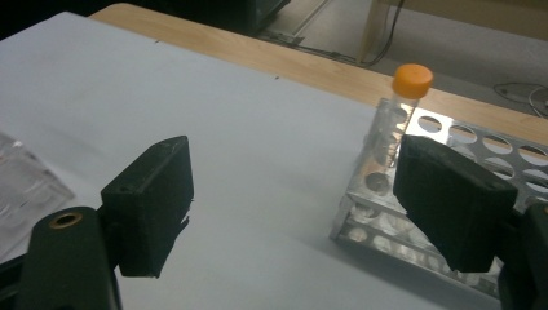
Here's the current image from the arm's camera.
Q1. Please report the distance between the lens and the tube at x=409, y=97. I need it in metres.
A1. It's roughly 0.166 m from the lens.

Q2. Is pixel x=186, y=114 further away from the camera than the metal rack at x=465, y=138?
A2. yes

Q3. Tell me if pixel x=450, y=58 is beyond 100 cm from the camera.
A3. yes

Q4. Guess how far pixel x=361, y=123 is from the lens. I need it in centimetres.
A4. Its depth is about 31.4 cm.

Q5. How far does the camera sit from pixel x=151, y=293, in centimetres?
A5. The depth is 20.4 cm.

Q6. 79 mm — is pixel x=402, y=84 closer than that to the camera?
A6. no

